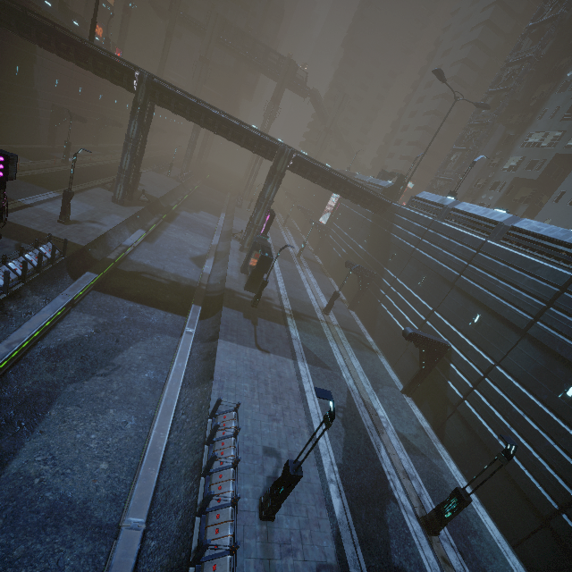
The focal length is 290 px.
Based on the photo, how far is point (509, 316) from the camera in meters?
16.5

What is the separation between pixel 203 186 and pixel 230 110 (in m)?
29.9

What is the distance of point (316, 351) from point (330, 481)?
30.9 feet

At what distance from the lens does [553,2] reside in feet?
116

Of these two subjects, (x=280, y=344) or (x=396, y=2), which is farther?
(x=396, y=2)

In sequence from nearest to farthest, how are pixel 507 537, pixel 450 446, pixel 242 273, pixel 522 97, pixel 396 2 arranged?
pixel 507 537 → pixel 450 446 → pixel 242 273 → pixel 522 97 → pixel 396 2

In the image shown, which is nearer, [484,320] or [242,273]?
[484,320]

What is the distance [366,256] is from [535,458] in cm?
2300

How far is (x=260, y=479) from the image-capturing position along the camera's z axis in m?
10.9

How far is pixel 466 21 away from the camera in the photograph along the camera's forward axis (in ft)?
183

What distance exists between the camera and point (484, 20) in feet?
166

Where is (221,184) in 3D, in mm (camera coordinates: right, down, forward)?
(-17190, -26912, 75875)

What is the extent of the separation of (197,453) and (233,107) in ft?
289

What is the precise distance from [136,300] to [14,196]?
522 inches

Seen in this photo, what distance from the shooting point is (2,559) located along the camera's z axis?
7367 mm

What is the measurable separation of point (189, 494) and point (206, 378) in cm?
552

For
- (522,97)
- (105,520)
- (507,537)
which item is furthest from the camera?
(522,97)

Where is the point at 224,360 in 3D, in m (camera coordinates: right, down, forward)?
(-3.38, 4.12, 15.80)

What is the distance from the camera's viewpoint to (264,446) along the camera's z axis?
12.3 meters

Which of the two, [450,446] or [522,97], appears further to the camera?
[522,97]

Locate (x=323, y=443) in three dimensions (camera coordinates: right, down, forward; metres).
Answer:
(1.78, 7.58, 13.75)

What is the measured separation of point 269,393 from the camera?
1509 cm

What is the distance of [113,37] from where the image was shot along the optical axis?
7588 cm
